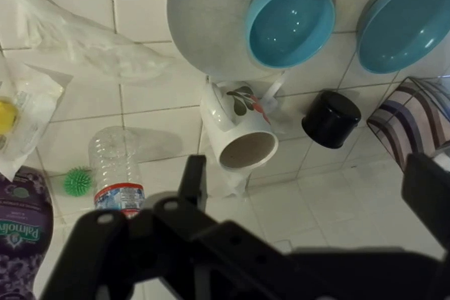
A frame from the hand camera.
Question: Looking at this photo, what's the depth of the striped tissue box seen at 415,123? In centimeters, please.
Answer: 61.1 centimeters.

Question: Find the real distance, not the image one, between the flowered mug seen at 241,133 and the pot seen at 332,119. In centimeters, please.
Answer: Best guess: 17.4 centimeters.

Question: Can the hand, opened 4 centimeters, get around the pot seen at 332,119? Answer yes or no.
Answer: no

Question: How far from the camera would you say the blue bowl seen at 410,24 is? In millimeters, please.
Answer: Approximately 509 millimeters.

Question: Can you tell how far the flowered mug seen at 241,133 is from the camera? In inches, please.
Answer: 17.2 inches, roughly.

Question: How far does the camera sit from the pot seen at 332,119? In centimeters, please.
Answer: Looks like 54.5 centimeters.

